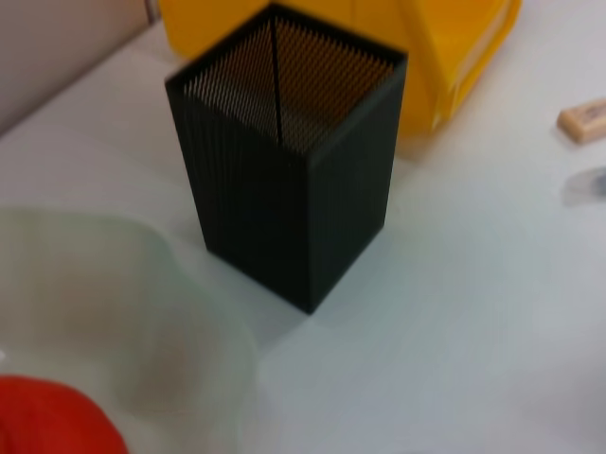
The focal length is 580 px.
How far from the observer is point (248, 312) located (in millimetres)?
293

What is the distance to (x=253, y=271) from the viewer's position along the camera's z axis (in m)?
0.295

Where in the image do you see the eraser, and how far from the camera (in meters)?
(585, 121), 0.351 meters

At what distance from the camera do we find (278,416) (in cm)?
26.0

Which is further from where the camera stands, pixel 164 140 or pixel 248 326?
pixel 164 140

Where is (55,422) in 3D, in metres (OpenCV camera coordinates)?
(-0.086, 0.069, 0.208)

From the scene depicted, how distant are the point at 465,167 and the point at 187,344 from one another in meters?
0.198

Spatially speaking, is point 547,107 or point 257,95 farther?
point 547,107

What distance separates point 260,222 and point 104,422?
4.03 inches

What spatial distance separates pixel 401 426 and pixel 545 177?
177mm

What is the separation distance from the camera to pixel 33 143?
37.2 cm

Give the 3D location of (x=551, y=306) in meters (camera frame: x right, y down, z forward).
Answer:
(0.127, 0.039, 0.290)

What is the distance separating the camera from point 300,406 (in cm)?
26.3

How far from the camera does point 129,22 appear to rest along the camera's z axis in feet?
1.416

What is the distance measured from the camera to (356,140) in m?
0.231

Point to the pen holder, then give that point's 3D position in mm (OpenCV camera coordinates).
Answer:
(303,189), at (3, -15, 217)

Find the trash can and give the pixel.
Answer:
[454,48]

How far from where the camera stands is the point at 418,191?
0.339m

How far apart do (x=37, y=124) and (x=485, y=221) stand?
0.947 feet

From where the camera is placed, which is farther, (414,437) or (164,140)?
(164,140)
